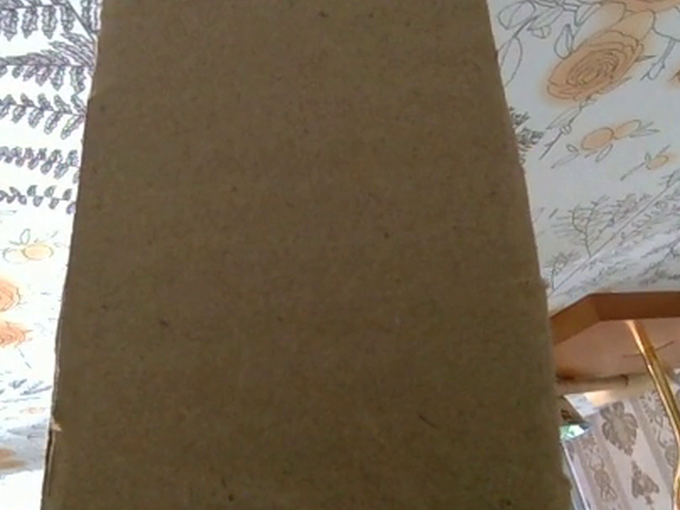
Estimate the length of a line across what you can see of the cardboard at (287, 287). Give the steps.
Real size: about 4.7 cm
Edges: (66, 287), (541, 287)
Apparent size = 541 - 66 = 475 px
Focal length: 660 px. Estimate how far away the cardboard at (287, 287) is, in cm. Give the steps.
Distance from the camera = focal length * real size / apparent size = 660 * 4.7 / 475 = 6.5 cm
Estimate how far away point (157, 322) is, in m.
0.064
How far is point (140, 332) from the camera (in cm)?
6.4
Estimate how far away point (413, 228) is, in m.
0.066
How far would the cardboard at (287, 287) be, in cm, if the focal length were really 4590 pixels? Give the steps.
Distance from the camera = focal length * real size / apparent size = 4590 * 4.7 / 475 = 45.4 cm
